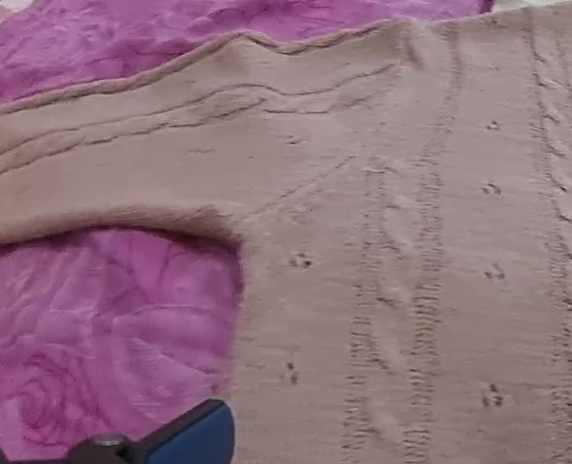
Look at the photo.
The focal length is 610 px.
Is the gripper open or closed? Can't tell; only part is visible
Can you tell me which is farther away, the point at [392, 424] or the point at [79, 339]? The point at [79, 339], it's more distant.
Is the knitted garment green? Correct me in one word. Beige
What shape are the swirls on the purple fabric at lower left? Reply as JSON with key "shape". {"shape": "spiral"}
